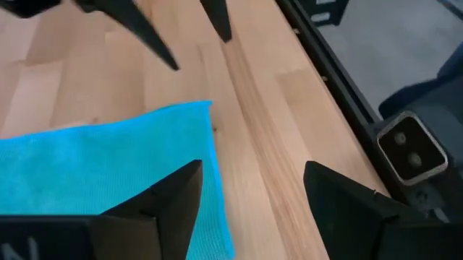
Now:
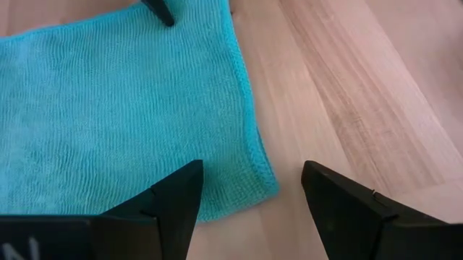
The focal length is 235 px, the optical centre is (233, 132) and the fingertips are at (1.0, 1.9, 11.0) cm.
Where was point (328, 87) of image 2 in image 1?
[273, 188]
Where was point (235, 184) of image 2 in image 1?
[208, 248]
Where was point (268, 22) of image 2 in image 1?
[239, 139]
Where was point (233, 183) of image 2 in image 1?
[206, 247]
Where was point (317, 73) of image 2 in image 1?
[266, 177]
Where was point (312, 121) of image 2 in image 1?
[261, 211]
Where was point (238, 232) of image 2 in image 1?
out of view
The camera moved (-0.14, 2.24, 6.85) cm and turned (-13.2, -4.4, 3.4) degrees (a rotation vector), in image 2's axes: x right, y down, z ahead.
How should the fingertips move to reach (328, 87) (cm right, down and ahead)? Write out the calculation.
Same point in image 1: (273, 188)
Lens distortion: small
Corrected for the turn = (273, 188) rotated by (13.2, 4.4, -3.4) degrees = (292, 130)
Disparity in y = 130 - 87 = 43 px
Pixels from centre = 130 - 132 = -2 px
Depth = (focal length · move down - pixels from centre · move ahead) / disparity = (235 · 2.24 - (-2) · 6.85) / 43 = (526.4 - (-13.7)) / 43 = 540.1 / 43 = 12.6 cm
Right of the camera = (x - centre x) · depth / focal length = (328 - 233) · 12.6 / 235 = 5.1 cm
Down from the camera = (y - centre y) · depth / focal length = (87 - 132) · 12.6 / 235 = -2.4 cm
Offset = (right, down, depth) - fingertips = (5.1, -2.4, 12.6) - (1.0, 1.9, 11.0) = (4.1, -4.3, 1.6) cm
Between the fingers? no
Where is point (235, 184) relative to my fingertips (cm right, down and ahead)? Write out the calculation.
Same point in image 1: (208, 248)
Lens distortion: small
Corrected for the turn = (208, 248) rotated by (13.2, 4.4, -3.4) degrees = (232, 187)
Disparity in x = 232 - 235 = -3 px, too small to triangulate
Depth by eye ≈ 11.1 cm
Right of the camera = (x - centre x) · depth / focal length = (235 - 233) · 11.1 / 235 = 0.1 cm
Down from the camera = (y - centre y) · depth / focal length = (184 - 132) · 11.1 / 235 = 2.5 cm
Offset = (right, down, depth) - fingertips = (0.1, 2.5, 11.1) - (1.0, 1.9, 11.0) = (-0.9, 0.6, 0.1) cm
Between the fingers? yes
